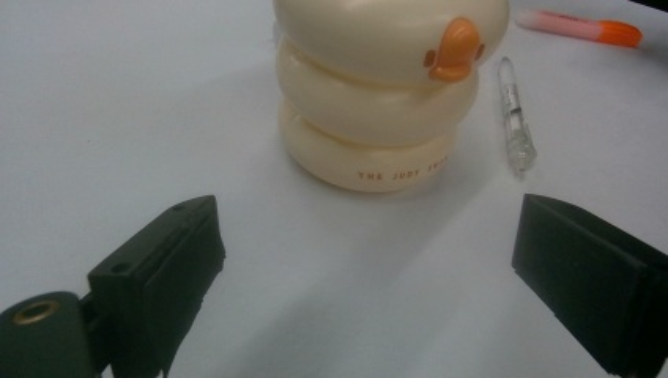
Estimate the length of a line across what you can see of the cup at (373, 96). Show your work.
Physical span ≈ 9.2 cm
Opposite edges: (282, 96), (475, 96)
Span in pixels = 475 - 282 = 193 px
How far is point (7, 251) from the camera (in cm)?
15.1
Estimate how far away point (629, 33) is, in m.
0.347
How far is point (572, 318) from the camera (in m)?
0.075
